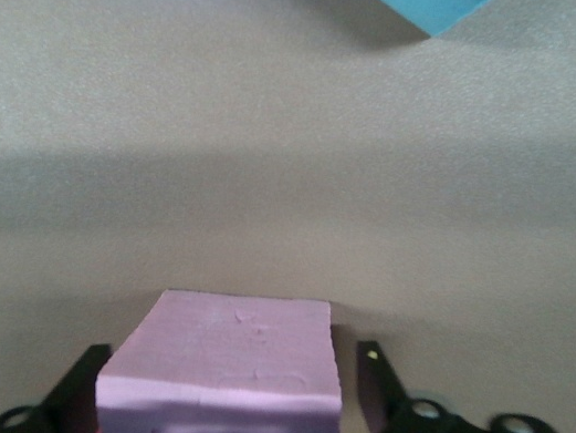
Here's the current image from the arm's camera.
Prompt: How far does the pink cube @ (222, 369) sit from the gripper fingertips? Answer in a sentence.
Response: It measures 0.056 m.

